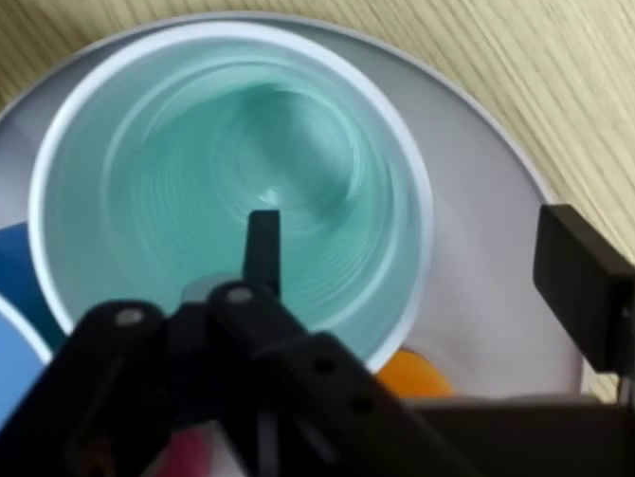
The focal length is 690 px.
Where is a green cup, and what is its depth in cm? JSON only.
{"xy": [225, 122], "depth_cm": 25.2}
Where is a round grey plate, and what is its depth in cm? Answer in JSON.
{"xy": [486, 333], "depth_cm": 27.8}
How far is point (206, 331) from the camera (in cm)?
12.1
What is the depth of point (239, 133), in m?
0.262
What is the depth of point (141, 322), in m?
0.113
